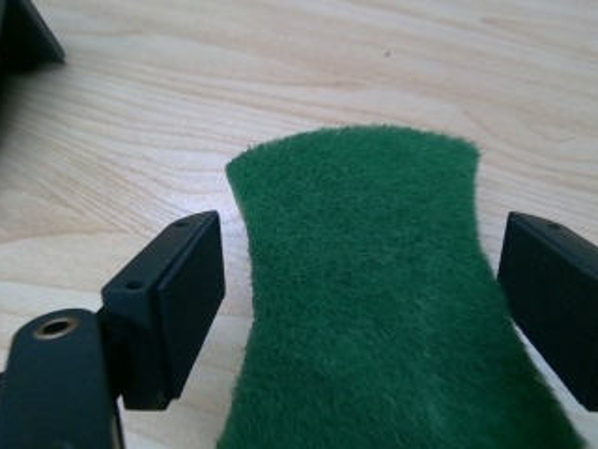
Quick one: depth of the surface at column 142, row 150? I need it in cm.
approximately 16.3 centimetres
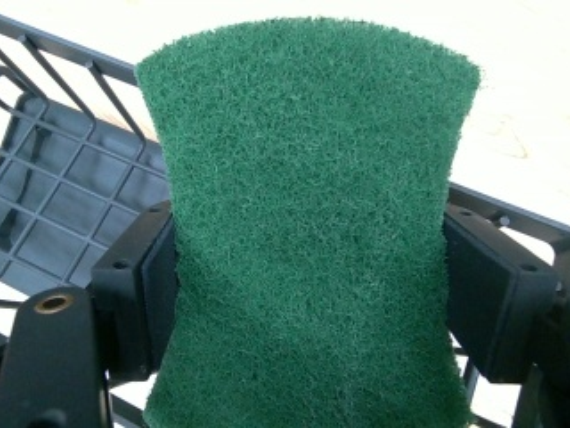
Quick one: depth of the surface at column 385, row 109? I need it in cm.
approximately 7.2 centimetres
